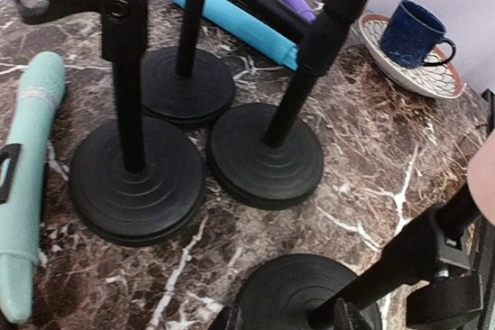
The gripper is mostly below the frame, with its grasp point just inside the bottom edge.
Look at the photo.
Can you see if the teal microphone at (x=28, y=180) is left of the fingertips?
yep
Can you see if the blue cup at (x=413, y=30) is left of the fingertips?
nope
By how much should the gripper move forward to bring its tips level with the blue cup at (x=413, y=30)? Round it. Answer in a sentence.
Along where the gripper points, the separation between its tips and the blue cup at (x=413, y=30) is 0.39 meters.
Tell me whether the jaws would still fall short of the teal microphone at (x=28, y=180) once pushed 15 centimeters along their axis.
nope
